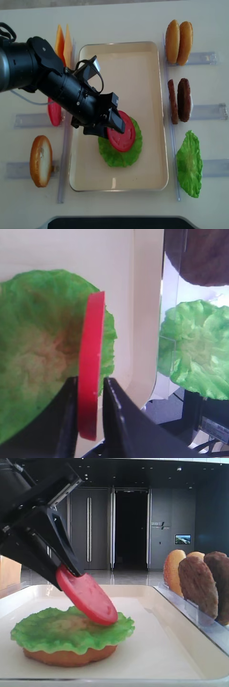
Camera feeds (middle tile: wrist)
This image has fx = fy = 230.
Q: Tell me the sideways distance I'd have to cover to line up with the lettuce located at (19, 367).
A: That's 4.4 centimeters left.
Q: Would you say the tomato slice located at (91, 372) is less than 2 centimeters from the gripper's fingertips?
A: No
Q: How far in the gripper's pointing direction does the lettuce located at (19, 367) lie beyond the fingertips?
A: 2.2 centimeters along the approach axis.
